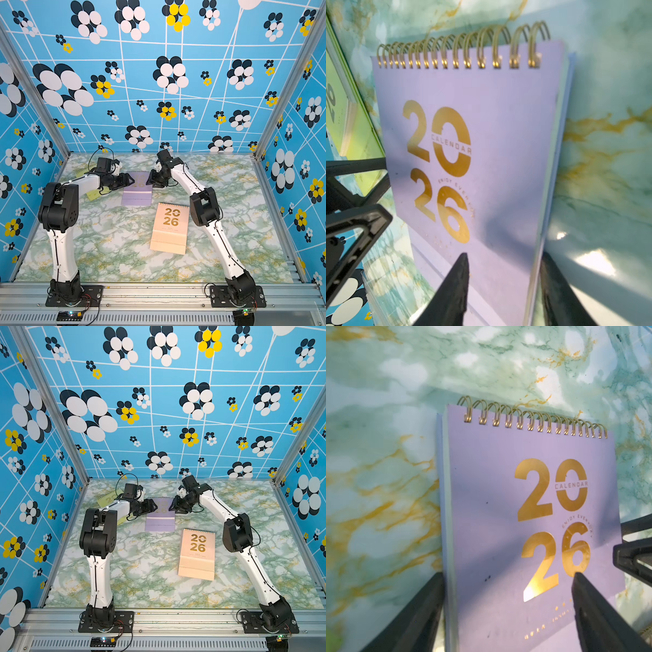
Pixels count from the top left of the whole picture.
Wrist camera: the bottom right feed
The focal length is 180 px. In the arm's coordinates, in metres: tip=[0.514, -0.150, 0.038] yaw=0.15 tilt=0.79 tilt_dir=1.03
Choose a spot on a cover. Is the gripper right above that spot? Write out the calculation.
Cover: pixel (503, 495)
Where the gripper would land: (496, 576)
Gap right in the image ≈ 0.004 m
Gap up in the image ≈ 0.043 m
Image right, in the arm's axes = (cos(yaw), sin(yaw)) = (cos(0.15), sin(0.15)) = (0.989, 0.149)
Image up, in the arm's axes = (-sin(yaw), cos(yaw)) = (-0.149, 0.989)
Move = gap right · image right + gap up · image up = 0.004 · (0.989, 0.149) + 0.043 · (-0.149, 0.989) = (-0.002, 0.043) m
Goal = tip + move = (0.514, -0.150) + (-0.002, 0.043) = (0.512, -0.107) m
Length of the move = √((-0.002)² + 0.043²) = 0.043 m
Lined up (within 0.02 m)? 0.043 ≥ 0.02, so no
